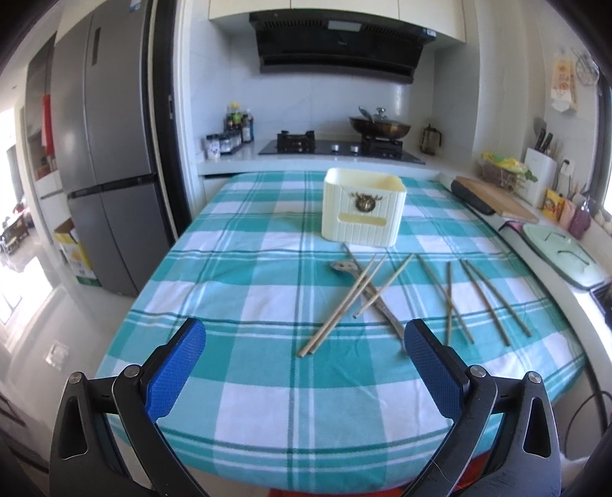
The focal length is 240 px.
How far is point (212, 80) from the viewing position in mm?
850

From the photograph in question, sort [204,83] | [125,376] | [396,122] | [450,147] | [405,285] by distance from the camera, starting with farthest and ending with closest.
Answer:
[450,147]
[396,122]
[204,83]
[405,285]
[125,376]

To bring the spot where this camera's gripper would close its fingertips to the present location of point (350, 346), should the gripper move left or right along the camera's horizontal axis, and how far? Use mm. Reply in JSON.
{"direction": "right", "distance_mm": 61}

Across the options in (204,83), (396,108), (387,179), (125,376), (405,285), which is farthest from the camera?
(396,108)

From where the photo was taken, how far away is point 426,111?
1163 millimetres

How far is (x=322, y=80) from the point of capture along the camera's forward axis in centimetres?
111.5

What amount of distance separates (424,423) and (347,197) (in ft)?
1.252

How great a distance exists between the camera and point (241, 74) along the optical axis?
3.533ft

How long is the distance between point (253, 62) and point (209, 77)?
0.399 meters

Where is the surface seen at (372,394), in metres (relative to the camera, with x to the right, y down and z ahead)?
(0.078, 0.161, 0.226)

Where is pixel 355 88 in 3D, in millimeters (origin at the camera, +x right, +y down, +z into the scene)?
(309, -979, 1133)

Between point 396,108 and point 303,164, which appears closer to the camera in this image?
point 303,164

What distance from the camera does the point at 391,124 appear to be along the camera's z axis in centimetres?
90.6

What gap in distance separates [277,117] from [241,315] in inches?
51.01

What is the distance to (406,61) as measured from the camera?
2.921 feet

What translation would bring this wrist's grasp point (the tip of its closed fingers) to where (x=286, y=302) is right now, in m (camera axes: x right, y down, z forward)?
(-0.026, 0.039, 0.221)

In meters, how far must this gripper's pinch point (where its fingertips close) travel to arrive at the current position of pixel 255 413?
0.166

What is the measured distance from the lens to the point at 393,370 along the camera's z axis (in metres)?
0.251

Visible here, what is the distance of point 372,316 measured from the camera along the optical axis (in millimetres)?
328

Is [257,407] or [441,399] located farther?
[257,407]

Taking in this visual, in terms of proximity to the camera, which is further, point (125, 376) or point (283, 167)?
point (283, 167)

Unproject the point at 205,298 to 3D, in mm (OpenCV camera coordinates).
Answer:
(-157, 73, 350)

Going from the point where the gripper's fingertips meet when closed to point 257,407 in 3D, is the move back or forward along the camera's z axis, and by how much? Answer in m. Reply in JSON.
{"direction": "forward", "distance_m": 0.083}

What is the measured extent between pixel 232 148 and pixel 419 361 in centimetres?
112.4

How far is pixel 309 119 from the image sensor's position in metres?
1.256

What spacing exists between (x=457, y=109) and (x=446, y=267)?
106.8 cm

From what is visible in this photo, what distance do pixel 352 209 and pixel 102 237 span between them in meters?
1.387
